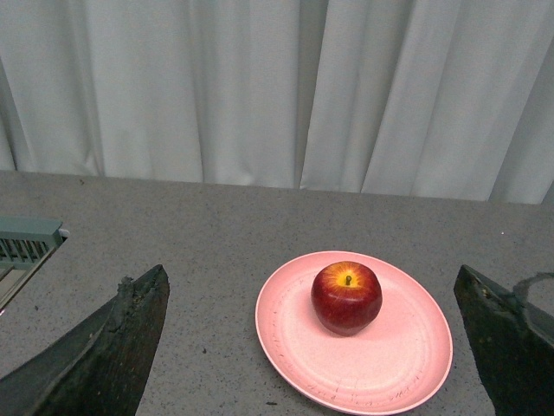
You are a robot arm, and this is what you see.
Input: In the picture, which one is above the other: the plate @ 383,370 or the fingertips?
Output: The fingertips
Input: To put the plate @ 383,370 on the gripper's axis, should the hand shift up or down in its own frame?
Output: Down
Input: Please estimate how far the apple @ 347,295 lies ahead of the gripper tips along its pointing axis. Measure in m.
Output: 0.199 metres
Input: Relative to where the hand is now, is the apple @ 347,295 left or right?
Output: Right
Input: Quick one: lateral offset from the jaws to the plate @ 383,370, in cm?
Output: 10.6 centimetres right
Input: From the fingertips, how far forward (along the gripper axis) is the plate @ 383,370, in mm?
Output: 158 millimetres
